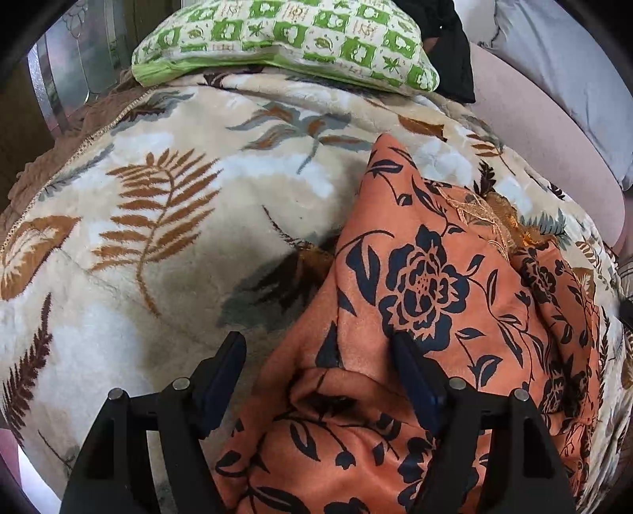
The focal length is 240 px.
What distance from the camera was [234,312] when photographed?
0.132 meters

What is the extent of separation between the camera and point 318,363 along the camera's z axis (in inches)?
4.07

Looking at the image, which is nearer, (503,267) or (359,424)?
(359,424)

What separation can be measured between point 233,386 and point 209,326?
4.5 centimetres

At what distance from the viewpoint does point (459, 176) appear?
0.763 feet

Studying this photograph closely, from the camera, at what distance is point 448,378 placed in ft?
0.246

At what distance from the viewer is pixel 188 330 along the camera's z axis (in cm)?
11.9

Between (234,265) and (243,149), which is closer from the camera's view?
(234,265)

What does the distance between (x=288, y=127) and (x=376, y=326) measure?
0.214 meters

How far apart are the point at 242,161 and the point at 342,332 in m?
0.169

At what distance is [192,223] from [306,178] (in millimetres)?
97

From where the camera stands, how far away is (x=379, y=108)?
229 mm

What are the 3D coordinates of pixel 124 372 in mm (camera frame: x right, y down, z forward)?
(-108, 57, 97)

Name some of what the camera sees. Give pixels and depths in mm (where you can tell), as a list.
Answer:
- green-and-white patterned pillow [285,35]
- pink sheet [545,134]
- leaf-patterned blanket [158,221]: 153 mm
- black cloth [454,51]

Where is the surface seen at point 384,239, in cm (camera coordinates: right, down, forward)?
(3.6, -1.7, 12.3)

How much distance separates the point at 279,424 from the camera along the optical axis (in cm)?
9.7

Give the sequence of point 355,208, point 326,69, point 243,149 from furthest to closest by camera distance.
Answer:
point 326,69 > point 243,149 > point 355,208

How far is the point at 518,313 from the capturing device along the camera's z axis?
14.2 centimetres
